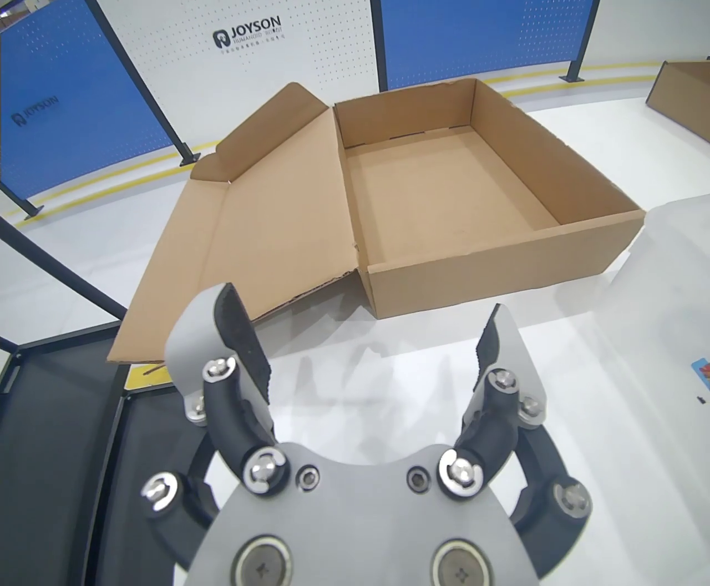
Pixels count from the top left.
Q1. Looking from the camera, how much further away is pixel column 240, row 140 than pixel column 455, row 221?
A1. approx. 0.098 m

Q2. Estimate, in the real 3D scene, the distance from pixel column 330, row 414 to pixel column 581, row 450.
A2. approx. 0.166 m

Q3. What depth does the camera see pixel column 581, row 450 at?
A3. approx. 0.155 m

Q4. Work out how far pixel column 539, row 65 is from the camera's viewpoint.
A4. approx. 1.928 m

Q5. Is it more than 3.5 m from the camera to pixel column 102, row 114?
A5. no

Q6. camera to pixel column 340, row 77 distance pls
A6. approx. 1.665 m

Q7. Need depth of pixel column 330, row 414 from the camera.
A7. approx. 0.197 m

